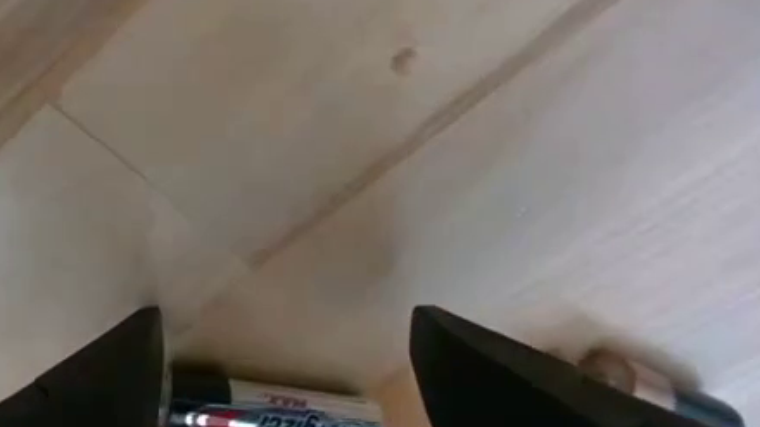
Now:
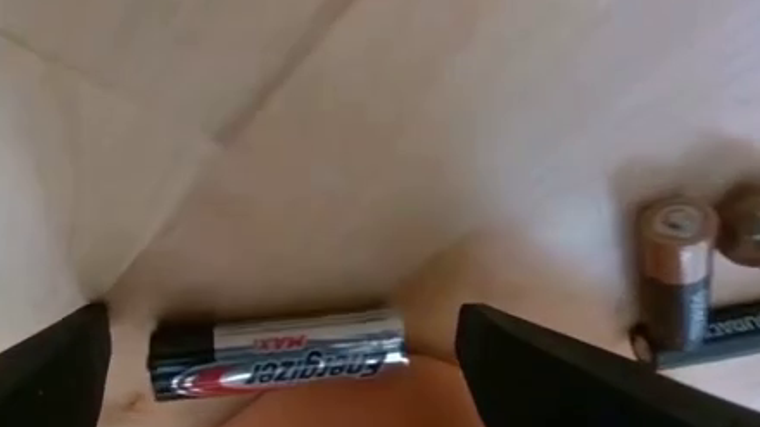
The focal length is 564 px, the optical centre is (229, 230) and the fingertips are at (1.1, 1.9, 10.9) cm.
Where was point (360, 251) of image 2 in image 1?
[344, 350]
